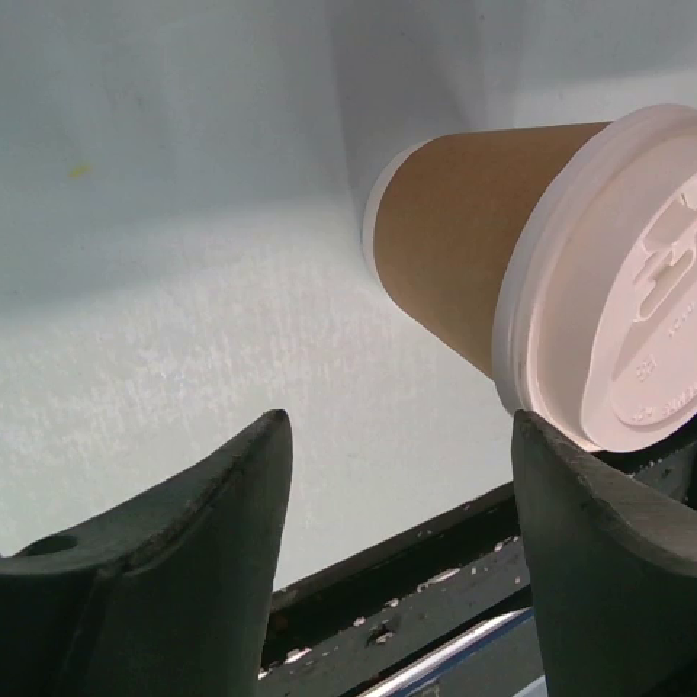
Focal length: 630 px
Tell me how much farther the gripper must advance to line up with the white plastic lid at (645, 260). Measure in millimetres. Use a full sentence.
Along the gripper's pointing direction, the white plastic lid at (645, 260) lies ahead of the fingertips by 18 mm.
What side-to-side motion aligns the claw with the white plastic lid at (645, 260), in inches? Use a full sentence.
Measured left/right from the fingertips, the white plastic lid at (645, 260) sits 2 in right.
